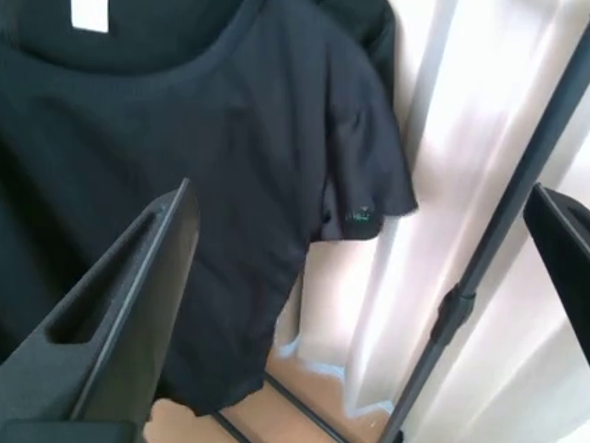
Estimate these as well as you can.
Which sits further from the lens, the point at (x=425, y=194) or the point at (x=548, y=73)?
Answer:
the point at (x=425, y=194)
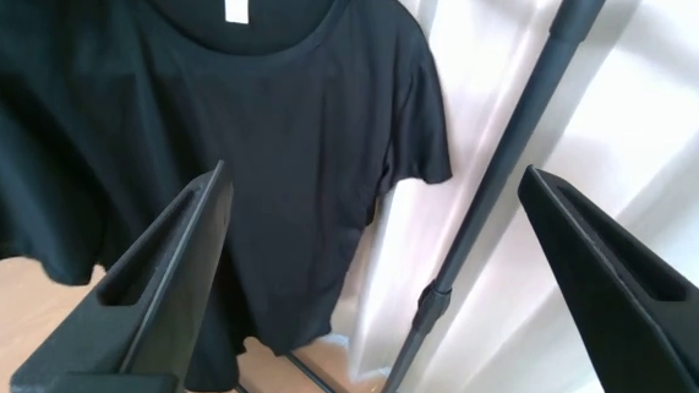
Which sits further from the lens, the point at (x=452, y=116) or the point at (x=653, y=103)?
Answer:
the point at (x=452, y=116)
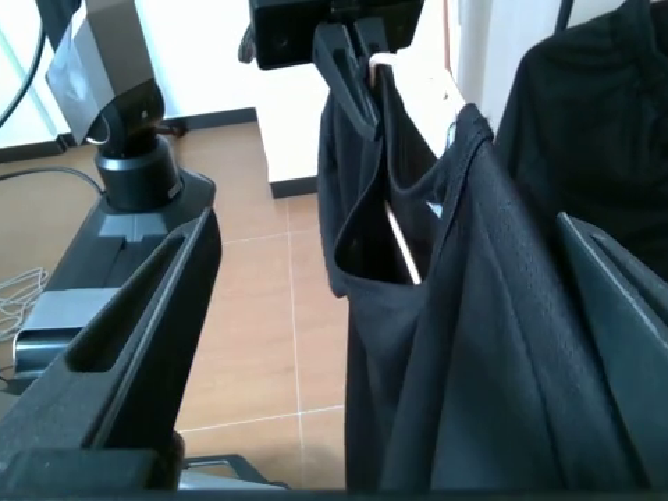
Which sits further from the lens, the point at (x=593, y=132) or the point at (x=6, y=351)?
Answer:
the point at (x=6, y=351)
